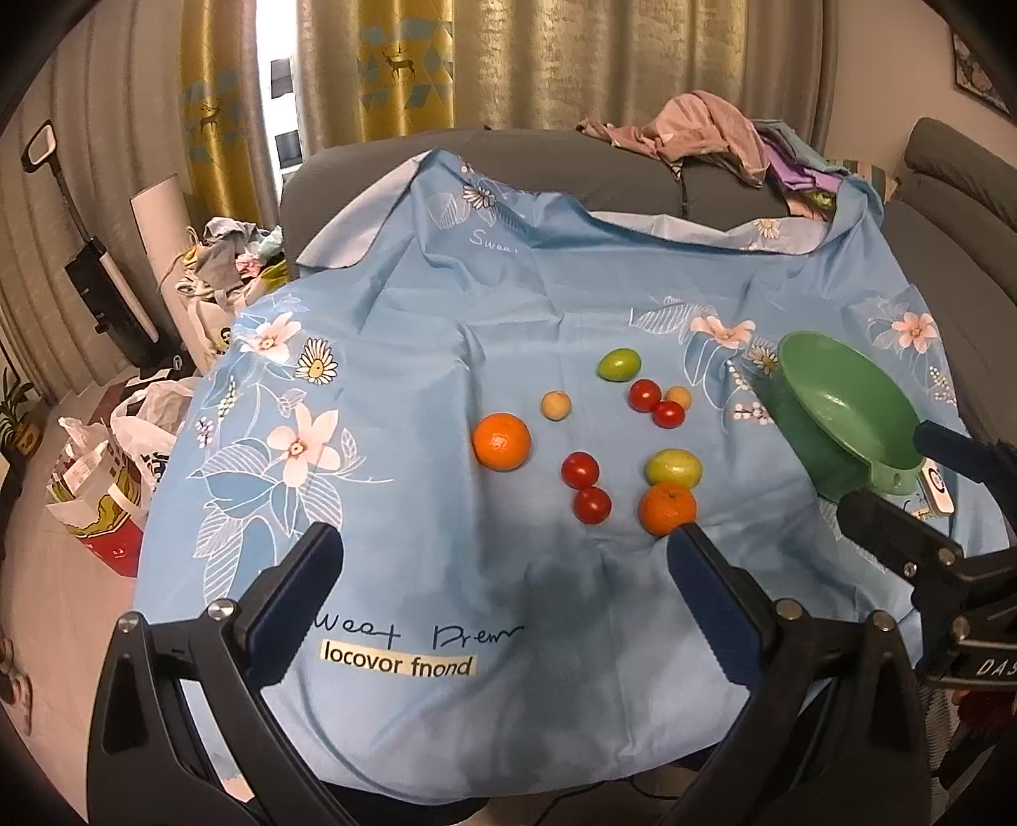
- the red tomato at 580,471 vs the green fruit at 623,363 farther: green fruit
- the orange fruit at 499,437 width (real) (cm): 5
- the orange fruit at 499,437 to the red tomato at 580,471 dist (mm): 66
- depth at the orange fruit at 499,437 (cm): 29
